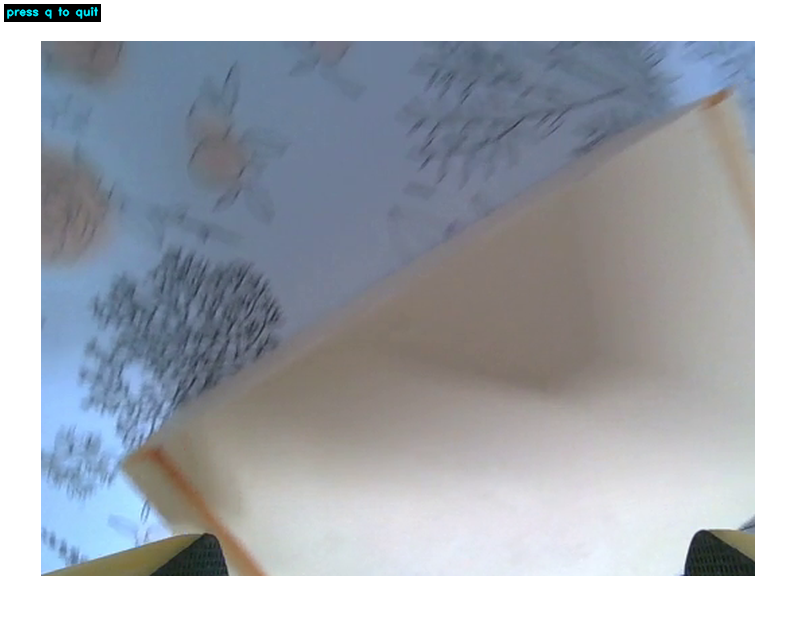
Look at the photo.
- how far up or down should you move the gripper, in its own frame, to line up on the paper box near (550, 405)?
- Up 1.2 cm
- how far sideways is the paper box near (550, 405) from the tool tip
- Right 2.2 cm
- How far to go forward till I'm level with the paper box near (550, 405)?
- 3.4 cm
